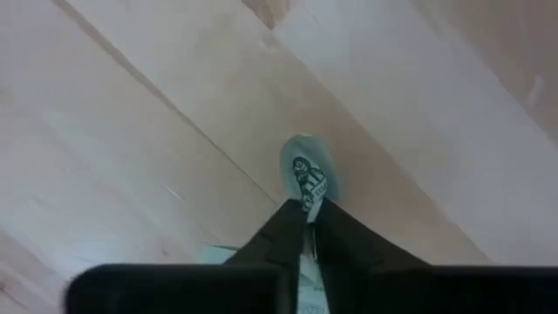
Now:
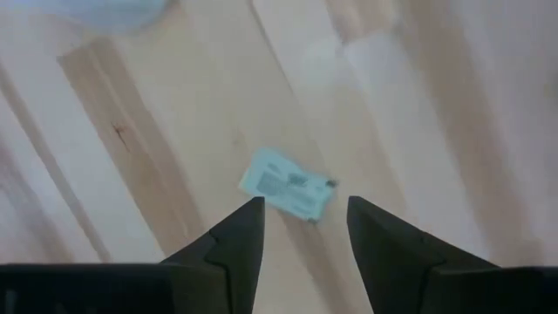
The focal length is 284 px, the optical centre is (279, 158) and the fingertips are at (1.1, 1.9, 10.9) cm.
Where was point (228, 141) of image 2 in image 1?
[155, 250]
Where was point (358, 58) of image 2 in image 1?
[303, 41]
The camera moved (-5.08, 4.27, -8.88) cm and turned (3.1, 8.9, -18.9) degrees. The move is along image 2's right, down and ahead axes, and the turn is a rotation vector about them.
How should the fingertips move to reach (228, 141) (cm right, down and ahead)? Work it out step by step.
Match in image 1: (155, 250)
Lens distortion: small
With the camera's turn undone = (155, 250) rotated by (-3.1, -8.9, 18.9) degrees = (67, 218)
Parallax in x = 67 - 228 = -161 px
Pixels from centre = 67 - 279 = -212 px
Depth = (focal length * move right - pixels from centre * move ahead) / parallax = (284 * (-5.08) - (-212) * (-8.88)) / (-161) = (-1442.72 - 1882.56) / (-161) = -3325.28 / (-161) = 20.7 cm
Right of the camera = (x - centre x) * depth / focal length = (228 - 279) * 20.7 / 284 = -3.7 cm
Down from the camera = (y - centre y) * depth / focal length = (141 - 158) * 20.7 / 284 = -1.2 cm
Offset = (right, down, depth) - fingertips = (-3.7, -1.2, 20.7) - (1.1, 1.9, 10.9) = (-4.8, -3.1, 9.8) cm
Between the fingers? no
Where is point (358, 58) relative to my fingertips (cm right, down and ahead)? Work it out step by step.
Match in image 1: (303, 41)
Lens distortion: small
With the camera's turn undone = (303, 41) rotated by (-3.1, -8.9, 18.9) degrees = (293, 66)
Parallax in x = 293 - 358 = -65 px
Pixels from centre = 293 - 279 = 14 px
Depth = (focal length * move right - pixels from centre * move ahead) / parallax = (284 * (-5.08) - 14 * (-8.88)) / (-65) = (-1442.72 - (-124.32)) / (-65) = -1318.4 / (-65) = 20.3 cm
Right of the camera = (x - centre x) * depth / focal length = (358 - 279) * 20.3 / 284 = 5.6 cm
Down from the camera = (y - centre y) * depth / focal length = (58 - 158) * 20.3 / 284 = -7.1 cm
Offset = (right, down, depth) - fingertips = (5.6, -7.1, 20.3) - (1.1, 1.9, 10.9) = (4.5, -9.0, 9.4) cm
Between the fingers? no
